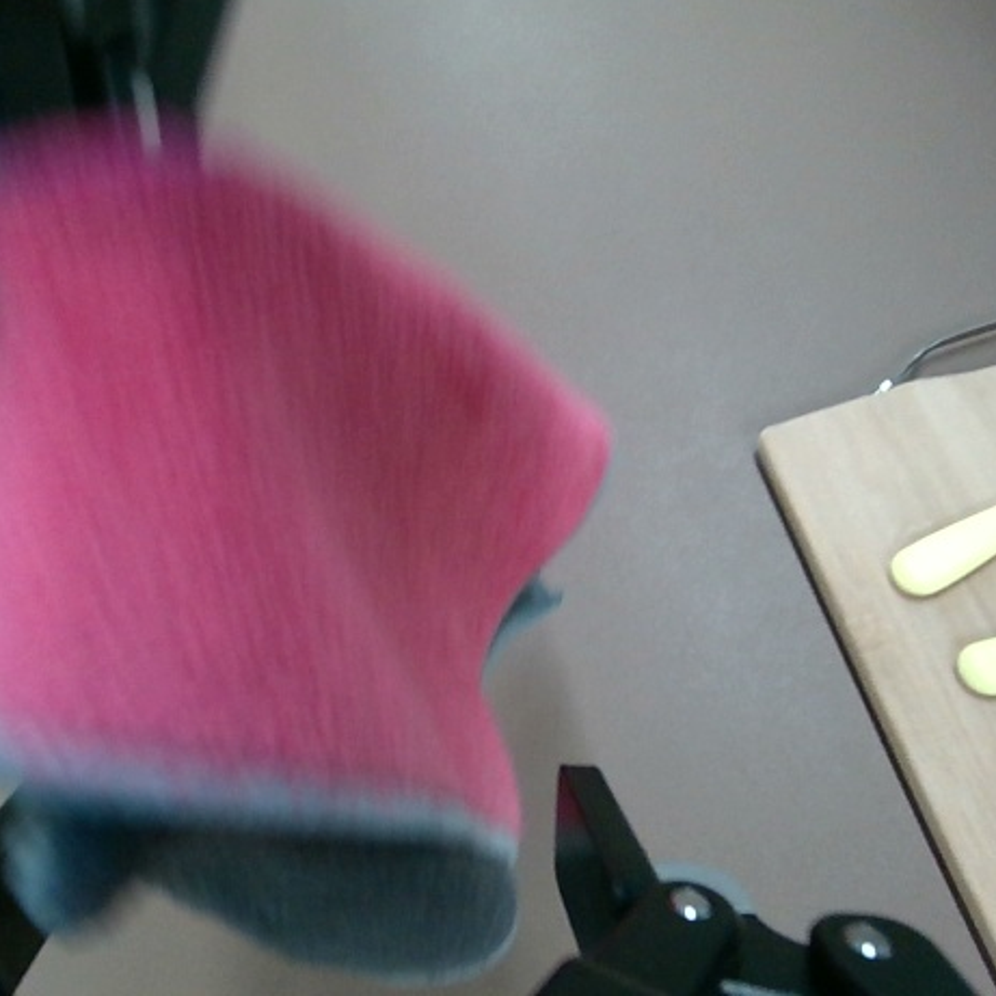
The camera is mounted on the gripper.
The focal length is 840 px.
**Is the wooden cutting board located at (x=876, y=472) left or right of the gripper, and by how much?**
Right 9.5 inches.

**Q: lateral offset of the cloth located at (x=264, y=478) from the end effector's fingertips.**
Left 0.2 inches.

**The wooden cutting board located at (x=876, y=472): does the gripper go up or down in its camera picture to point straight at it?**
Up.

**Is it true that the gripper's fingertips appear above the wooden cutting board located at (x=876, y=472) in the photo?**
No.

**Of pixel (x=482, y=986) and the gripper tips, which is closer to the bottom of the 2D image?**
Pixel (x=482, y=986).

